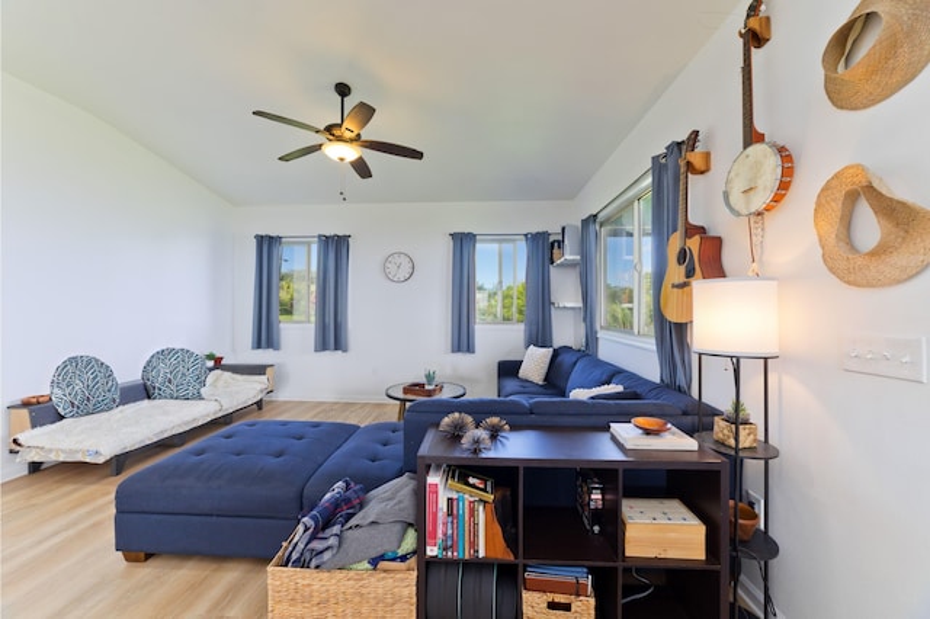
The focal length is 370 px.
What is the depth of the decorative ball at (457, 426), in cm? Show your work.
Endpoints: (438, 425), (476, 425)
Actual size ≈ 14.8 cm
Size in the image = 476 − 438 = 38 px
Depth = focal length × actual size ÷ size in the image = 370 × 14.8 ÷ 38 = 144.1 cm
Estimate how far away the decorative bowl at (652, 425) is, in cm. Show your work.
Endpoints: (631, 422), (669, 425)
Actual size ≈ 14.6 cm
Size in the image = √((669 − 631)² + (425 − 422)²) = 38 px
Depth = focal length × actual size ÷ size in the image = 370 × 14.6 ÷ 38 = 142.2 cm
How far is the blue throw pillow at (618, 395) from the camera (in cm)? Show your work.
Endpoints: (589, 397), (641, 397)
Actual size ≈ 27.4 cm
Size in the image = 641 − 589 = 52 px
Depth = focal length × actual size ÷ size in the image = 370 × 27.4 ÷ 52 = 195.0 cm
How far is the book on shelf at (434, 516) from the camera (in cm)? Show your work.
Endpoints: (435, 464), (429, 556)
Actual size ≈ 31.7 cm
Size in the image = √((435 − 429)² + (556 − 464)²) = 92 px
Depth = focal length × actual size ÷ size in the image = 370 × 31.7 ÷ 92 = 127.5 cm
